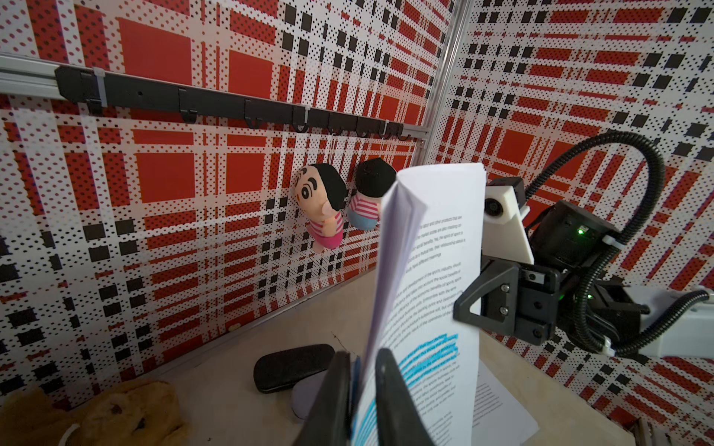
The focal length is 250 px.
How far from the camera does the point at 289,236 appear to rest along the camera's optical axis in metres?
0.611

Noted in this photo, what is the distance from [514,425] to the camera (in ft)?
1.667

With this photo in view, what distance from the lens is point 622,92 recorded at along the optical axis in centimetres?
52.5

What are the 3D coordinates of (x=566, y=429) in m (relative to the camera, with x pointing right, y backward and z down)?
(0.430, -0.524, 0.412)

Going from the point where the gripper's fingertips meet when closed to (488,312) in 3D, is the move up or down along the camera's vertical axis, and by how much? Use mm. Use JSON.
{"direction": "down", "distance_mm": 36}

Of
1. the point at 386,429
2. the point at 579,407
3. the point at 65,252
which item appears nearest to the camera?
the point at 386,429

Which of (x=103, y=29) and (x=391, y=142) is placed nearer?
(x=103, y=29)

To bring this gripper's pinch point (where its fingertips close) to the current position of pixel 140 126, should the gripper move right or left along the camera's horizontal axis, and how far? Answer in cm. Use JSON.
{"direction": "left", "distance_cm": 28.4}

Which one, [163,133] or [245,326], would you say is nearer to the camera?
[163,133]

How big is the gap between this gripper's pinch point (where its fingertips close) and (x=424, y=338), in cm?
12.4

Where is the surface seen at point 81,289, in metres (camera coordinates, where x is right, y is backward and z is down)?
(-0.399, -0.356, 0.092)

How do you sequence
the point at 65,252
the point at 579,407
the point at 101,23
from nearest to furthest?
1. the point at 101,23
2. the point at 65,252
3. the point at 579,407

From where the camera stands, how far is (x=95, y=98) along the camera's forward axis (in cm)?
25.5

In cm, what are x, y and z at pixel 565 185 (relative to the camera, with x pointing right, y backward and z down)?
(49.8, -61.0, -8.1)

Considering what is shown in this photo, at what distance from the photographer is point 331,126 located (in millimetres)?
491

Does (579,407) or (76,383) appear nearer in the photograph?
(76,383)

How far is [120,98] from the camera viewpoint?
0.270 meters

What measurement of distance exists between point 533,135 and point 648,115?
0.640ft

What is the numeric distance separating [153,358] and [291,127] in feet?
1.629

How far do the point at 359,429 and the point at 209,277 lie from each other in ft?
1.712

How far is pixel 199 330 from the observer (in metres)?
0.538

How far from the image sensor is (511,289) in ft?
0.791

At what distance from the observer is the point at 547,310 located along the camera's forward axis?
0.770ft

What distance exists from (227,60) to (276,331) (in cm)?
51.0

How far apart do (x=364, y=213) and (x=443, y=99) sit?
1.424 feet

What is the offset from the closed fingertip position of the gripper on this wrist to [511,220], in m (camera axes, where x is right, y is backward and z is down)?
(0.151, -0.157, -0.050)

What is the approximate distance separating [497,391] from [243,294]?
61.7cm
